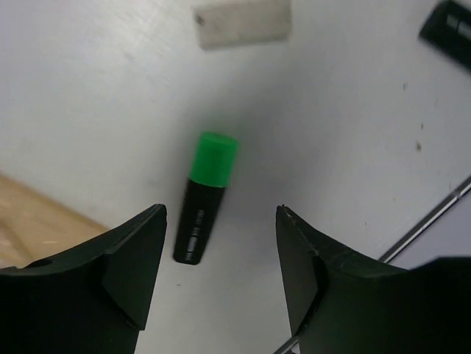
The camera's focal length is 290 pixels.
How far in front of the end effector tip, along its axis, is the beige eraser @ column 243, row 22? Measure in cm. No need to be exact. around 8 cm
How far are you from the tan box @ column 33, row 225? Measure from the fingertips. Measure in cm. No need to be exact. around 15 cm
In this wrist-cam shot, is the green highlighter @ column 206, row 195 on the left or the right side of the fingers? left
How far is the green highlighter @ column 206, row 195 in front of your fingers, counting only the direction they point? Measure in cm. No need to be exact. around 3 cm
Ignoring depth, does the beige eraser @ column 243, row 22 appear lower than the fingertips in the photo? no
